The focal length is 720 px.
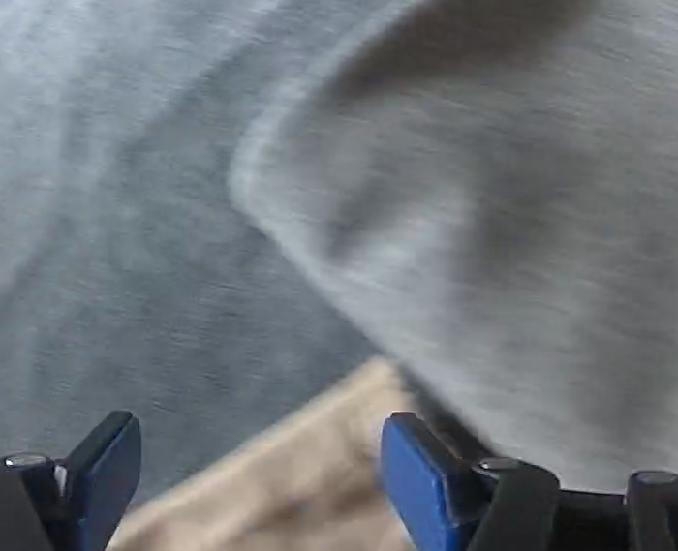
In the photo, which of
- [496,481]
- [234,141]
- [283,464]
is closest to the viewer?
[496,481]

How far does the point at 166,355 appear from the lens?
265 mm

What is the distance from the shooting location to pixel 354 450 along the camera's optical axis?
0.220 metres

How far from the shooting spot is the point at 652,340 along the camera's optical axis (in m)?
0.171

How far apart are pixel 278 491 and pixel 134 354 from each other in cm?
8.5

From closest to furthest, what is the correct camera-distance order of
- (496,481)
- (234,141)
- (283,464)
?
(496,481)
(283,464)
(234,141)

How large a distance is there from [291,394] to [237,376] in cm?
2.2

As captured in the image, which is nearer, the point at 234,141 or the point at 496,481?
the point at 496,481

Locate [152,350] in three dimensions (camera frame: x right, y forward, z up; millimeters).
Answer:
(-71, 268, -28)

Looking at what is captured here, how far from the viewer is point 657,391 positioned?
16.8cm

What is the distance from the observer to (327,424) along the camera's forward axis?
0.746 feet

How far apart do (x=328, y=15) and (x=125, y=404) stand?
0.669 ft

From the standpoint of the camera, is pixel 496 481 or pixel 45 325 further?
pixel 45 325

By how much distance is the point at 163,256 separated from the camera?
29.1 centimetres

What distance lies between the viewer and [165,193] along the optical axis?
0.309m

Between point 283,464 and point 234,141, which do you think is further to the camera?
point 234,141

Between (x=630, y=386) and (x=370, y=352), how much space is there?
9.2 centimetres

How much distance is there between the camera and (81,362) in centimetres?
27.7

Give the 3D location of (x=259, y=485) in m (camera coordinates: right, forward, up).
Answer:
(-0.025, 0.226, -0.068)

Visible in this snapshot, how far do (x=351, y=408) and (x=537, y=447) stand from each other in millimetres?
68

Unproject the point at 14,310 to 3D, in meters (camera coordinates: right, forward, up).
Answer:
(-0.148, 0.307, -0.015)

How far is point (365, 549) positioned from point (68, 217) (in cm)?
21.2

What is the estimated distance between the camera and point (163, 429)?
250mm
